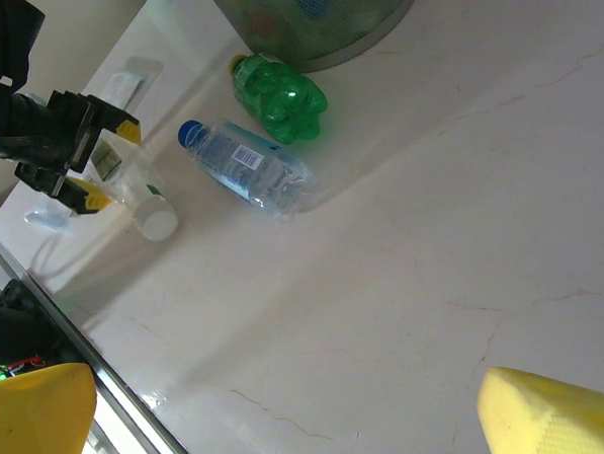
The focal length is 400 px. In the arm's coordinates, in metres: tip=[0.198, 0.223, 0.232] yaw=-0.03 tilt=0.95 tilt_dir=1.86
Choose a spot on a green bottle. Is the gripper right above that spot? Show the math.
Green bottle: at (281, 96)
Where the gripper would land: (409, 406)
Error right in the image: about -0.070 m
Error up in the image: about 0.250 m
Image right, in the arm's axes = (cos(yaw), sin(yaw)) = (cos(-0.03), sin(-0.03)) = (1.000, -0.030)
Image up, in the arm's axes = (-sin(yaw), cos(yaw)) = (0.030, 1.000)
Move = error right * image right + error up * image up = -0.070 * (1.000, -0.030) + 0.250 * (0.030, 1.000) = (-0.062, 0.252) m
New position = tip + move = (0.198, 0.223) + (-0.062, 0.252) = (0.136, 0.475) m
Length of the move = sqrt((-0.062)^2 + 0.252^2) = 0.260 m
Lined up (within 0.02 m)? 0.260 >= 0.02, so no
